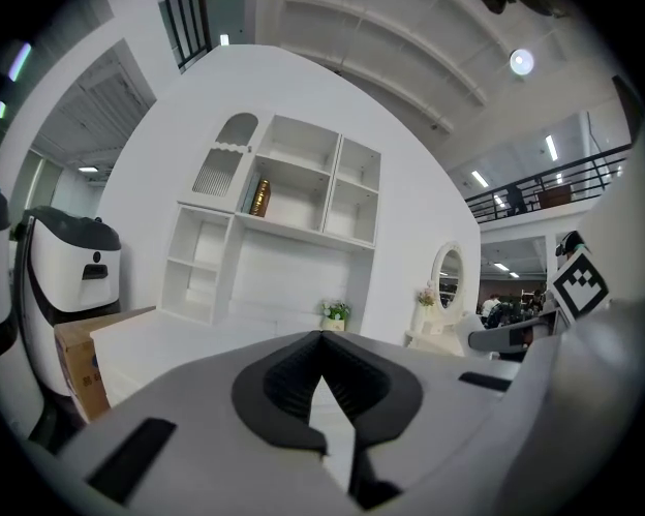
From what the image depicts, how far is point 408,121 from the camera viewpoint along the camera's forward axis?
3.070m

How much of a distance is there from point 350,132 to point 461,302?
1930 millimetres

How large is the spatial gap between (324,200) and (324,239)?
198 millimetres

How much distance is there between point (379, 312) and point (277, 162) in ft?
3.639

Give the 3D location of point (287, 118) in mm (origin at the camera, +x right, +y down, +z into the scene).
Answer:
(-190, -776, 683)

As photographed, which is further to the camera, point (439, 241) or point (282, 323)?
point (439, 241)

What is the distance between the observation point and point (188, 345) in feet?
1.207

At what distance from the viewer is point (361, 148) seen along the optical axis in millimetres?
820

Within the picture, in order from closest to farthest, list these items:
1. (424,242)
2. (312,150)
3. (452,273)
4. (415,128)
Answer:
(312,150) → (424,242) → (452,273) → (415,128)

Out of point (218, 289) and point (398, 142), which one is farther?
point (398, 142)

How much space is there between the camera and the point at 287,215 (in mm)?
895

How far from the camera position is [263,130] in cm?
63.0

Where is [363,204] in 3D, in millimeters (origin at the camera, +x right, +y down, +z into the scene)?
(260, -343, 949)

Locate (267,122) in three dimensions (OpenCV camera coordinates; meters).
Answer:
(-0.286, -0.709, 0.636)

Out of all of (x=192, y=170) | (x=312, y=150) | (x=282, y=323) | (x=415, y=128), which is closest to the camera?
(x=192, y=170)

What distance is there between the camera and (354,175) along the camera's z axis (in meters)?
1.027

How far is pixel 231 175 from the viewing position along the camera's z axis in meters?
0.591

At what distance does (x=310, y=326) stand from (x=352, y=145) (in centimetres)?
109.8

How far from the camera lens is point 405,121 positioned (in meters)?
3.067

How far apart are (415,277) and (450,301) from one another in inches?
25.17

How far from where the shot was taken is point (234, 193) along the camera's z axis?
0.588 m

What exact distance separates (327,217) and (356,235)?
327 millimetres

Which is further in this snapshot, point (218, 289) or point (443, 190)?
point (443, 190)
